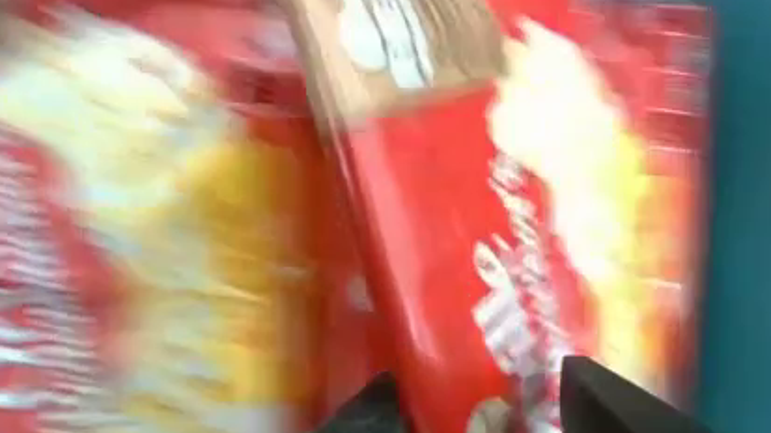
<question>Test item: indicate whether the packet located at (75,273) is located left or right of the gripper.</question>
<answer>Left.</answer>
